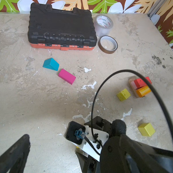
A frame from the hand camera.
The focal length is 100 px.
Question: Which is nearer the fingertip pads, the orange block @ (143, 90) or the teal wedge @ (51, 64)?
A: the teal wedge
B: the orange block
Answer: A

